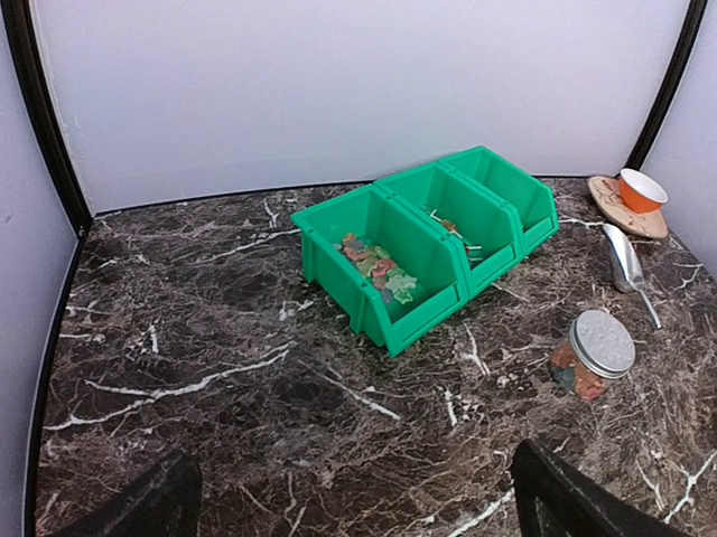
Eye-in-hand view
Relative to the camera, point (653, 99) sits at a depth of 64.7 cm.
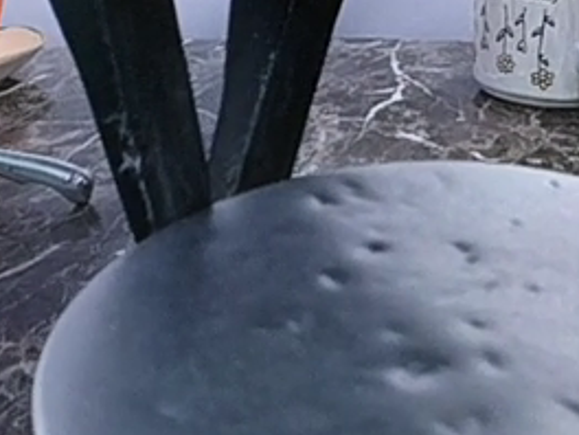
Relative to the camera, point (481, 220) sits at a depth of 8.9 cm.
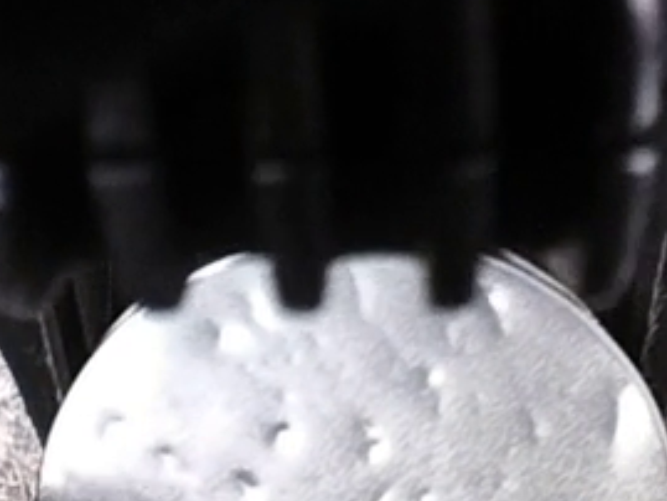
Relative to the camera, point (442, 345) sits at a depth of 9.7 cm.
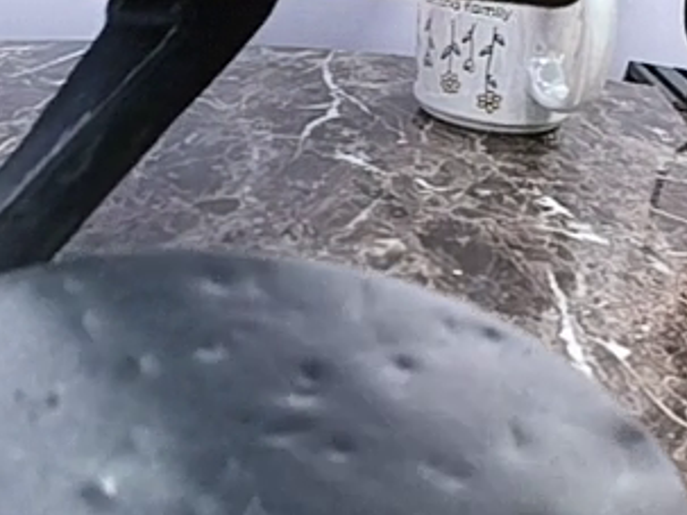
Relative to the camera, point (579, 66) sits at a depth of 34.3 cm.
